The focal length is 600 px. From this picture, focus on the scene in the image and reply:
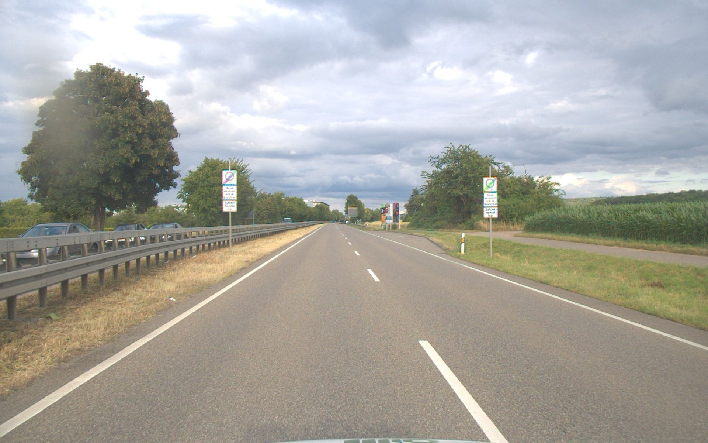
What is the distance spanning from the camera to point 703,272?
16.4 metres

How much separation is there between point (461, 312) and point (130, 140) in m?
40.3

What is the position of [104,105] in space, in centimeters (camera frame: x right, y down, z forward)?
(-1983, -829, 4624)

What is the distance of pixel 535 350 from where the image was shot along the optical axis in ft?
23.8

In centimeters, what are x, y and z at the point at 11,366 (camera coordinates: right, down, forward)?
(-358, 146, 612)

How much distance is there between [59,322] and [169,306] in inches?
75.7

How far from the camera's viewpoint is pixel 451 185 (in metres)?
71.3

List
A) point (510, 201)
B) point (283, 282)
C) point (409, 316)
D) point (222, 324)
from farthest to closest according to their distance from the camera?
point (510, 201) > point (283, 282) > point (409, 316) > point (222, 324)

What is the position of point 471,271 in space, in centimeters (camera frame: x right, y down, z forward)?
(351, 160, 1878)

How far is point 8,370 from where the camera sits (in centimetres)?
588

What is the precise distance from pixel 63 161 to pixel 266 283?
123ft

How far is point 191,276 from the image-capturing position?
15921 mm

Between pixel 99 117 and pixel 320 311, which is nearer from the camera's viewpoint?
pixel 320 311

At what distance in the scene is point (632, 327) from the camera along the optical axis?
8.92m

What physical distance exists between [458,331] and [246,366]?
131 inches

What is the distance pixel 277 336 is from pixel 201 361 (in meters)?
1.49

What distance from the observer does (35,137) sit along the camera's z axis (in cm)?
4868

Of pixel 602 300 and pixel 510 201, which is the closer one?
pixel 602 300

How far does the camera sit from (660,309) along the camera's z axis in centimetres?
1014

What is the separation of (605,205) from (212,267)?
25.5 metres

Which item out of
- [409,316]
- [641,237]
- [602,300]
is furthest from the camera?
[641,237]

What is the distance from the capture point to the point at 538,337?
26.8ft

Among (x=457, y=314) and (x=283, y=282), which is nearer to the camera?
(x=457, y=314)
